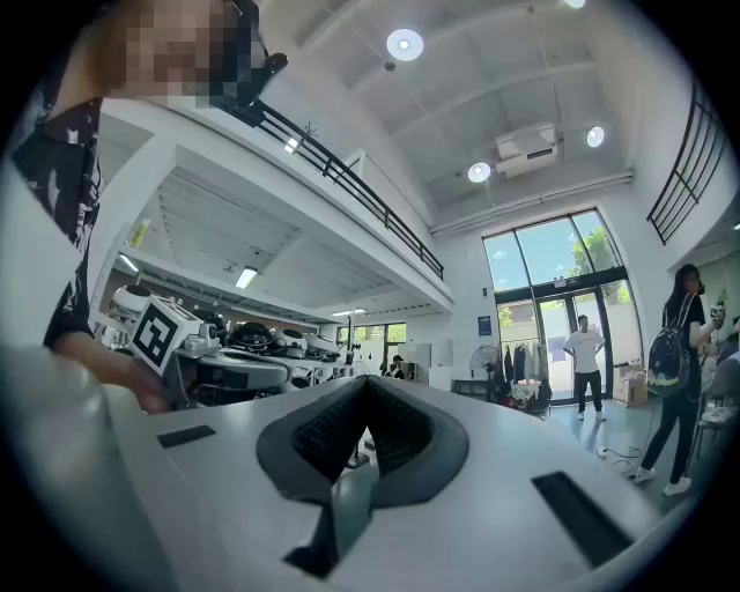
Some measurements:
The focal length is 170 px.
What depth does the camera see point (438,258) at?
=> 530.5 cm
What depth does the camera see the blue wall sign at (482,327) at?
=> 395.6 cm
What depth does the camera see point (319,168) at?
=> 210.3 cm
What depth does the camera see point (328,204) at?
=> 181.2 cm
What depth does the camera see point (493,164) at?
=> 342.0 cm
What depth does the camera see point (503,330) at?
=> 372.7 cm
